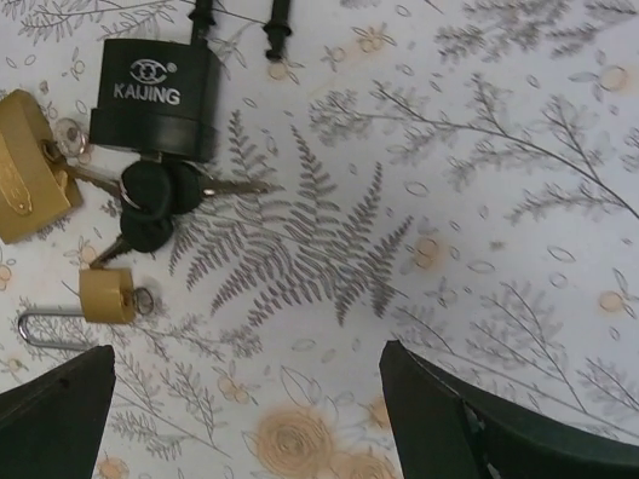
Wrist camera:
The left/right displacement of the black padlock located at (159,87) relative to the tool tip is 4.0 centimetres left.
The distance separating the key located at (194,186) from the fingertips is 11.1 centimetres.
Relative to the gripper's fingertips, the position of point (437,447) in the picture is lower.
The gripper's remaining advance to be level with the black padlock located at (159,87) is 12.0 centimetres.
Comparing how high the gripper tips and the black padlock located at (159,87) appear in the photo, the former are lower.
